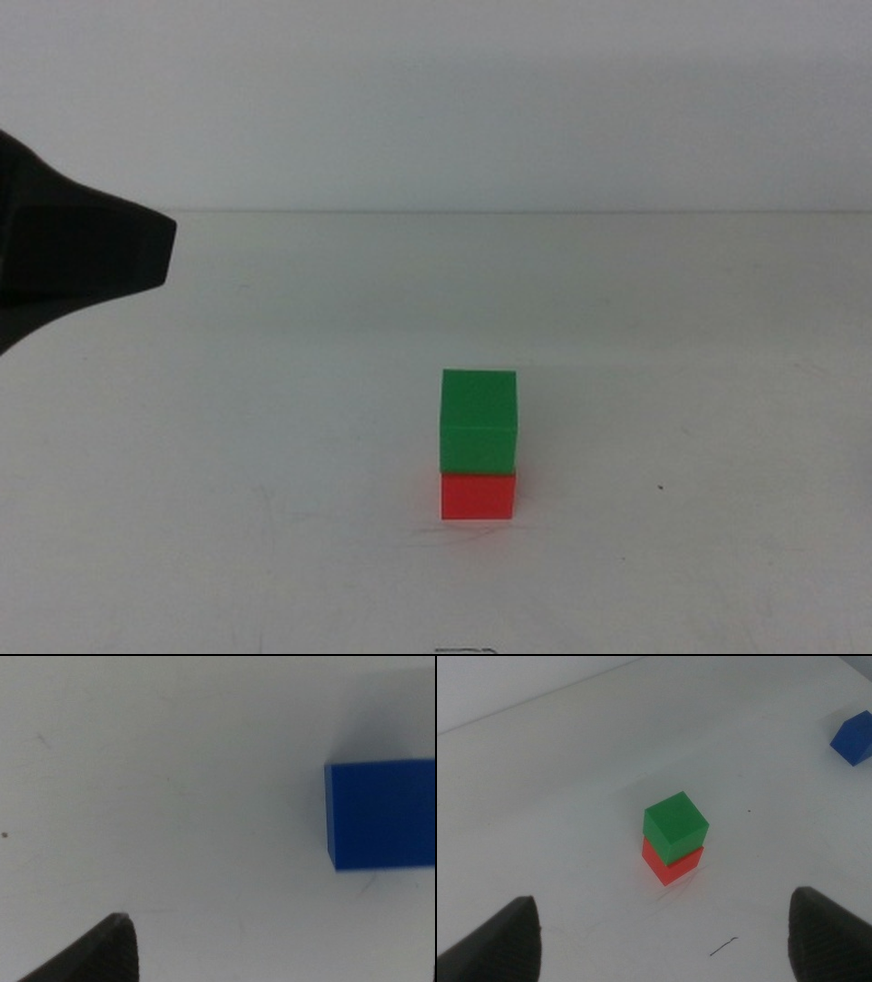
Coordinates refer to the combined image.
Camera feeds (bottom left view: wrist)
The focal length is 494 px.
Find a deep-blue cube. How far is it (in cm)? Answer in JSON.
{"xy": [384, 812], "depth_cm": 23.0}
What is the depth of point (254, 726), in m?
0.280
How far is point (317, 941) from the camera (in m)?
0.291
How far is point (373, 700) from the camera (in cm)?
27.5
